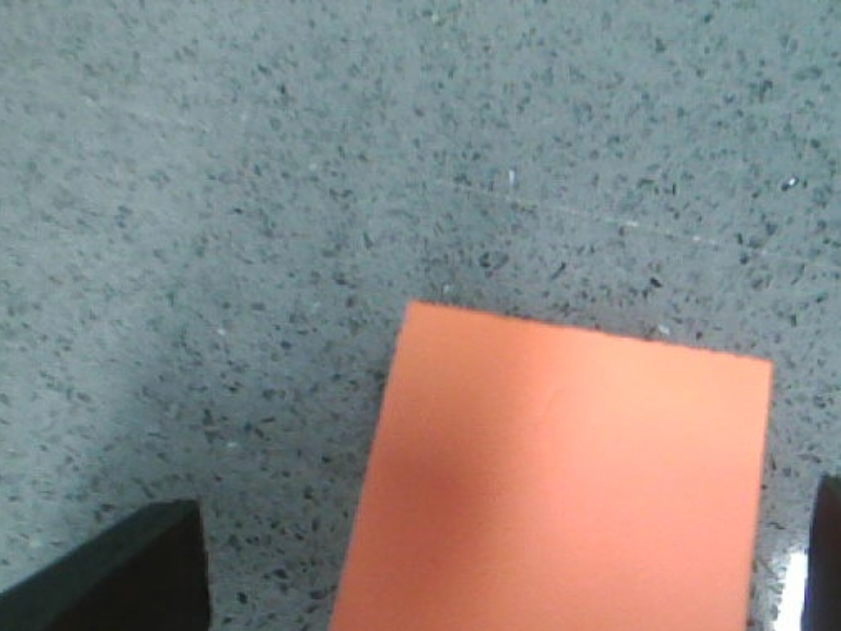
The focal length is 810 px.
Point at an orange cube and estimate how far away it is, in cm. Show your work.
Location: (543, 583)
Edge pixels: (364, 486), (750, 570)
Apparent size = sqrt((750 - 364)^2 + (570 - 486)^2) = 395 px
Physical size ≈ 5.9 cm
Depth = focal length * physical size / apparent size = 810 * 5.9 / 395 = 12.1 cm
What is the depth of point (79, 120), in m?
0.220
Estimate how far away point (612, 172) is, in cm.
20.1
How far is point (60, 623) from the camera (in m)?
0.069
